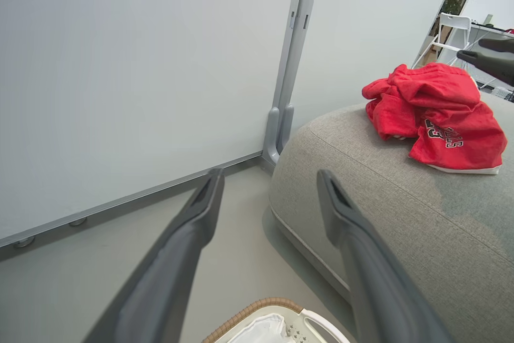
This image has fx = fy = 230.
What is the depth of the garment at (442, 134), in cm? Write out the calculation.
True span ≈ 20.4 cm
Endpoints: (401, 65), (465, 172)
Span in pixels = √((465 - 401)² + (172 - 65)²) = 125 px
Depth = focal length × true span / span in pixels = 230 × 20.4 / 125 = 37.5 cm
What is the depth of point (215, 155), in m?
0.679
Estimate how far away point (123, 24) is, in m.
0.376
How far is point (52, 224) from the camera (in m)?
0.468
